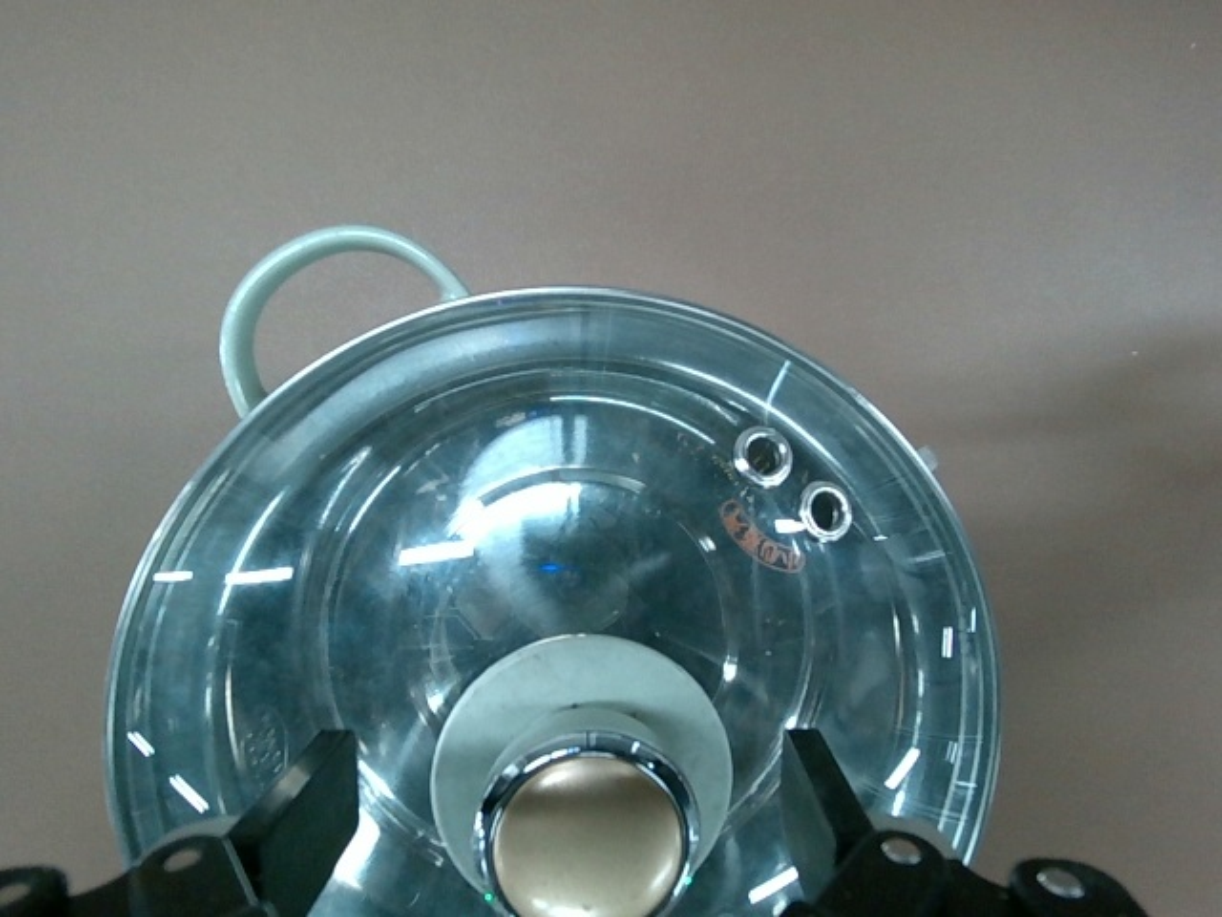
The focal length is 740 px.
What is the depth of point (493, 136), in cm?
32.2
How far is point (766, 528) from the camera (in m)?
0.230
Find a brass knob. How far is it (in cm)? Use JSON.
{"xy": [583, 843], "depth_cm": 14.6}
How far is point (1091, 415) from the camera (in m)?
0.353
